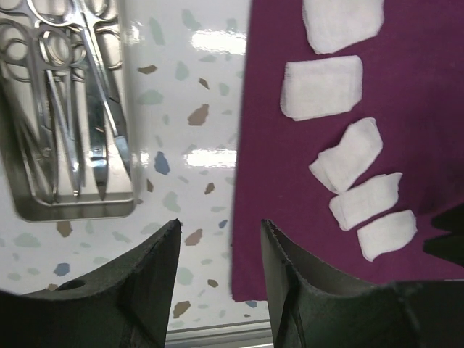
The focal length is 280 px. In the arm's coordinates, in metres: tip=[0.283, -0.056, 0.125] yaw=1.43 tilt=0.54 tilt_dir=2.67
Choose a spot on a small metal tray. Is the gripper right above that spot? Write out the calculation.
Small metal tray: pixel (32, 208)
Spot straight below the gripper: (201, 162)
Offset right in the picture ≈ -0.138 m
Offset up in the picture ≈ -0.027 m
Picture right, in the arm's axes = (cos(yaw), sin(yaw)) = (cos(1.43), sin(1.43)) = (0.140, 0.990)
Picture up, in the arm's axes = (-sin(yaw), cos(yaw)) = (-0.990, 0.140)
Move = offset right × picture right + offset up × picture up = -0.138 × (0.140, 0.990) + (-0.027) × (-0.990, 0.140) = (0.007, -0.140) m
Goal = tip + move = (0.283, -0.056) + (0.007, -0.140) = (0.290, -0.196) m
Length of the move = √(0.007² + (-0.140)²) = 0.140 m
Lined up (within 0.02 m)? 0.140 ≥ 0.02, so no
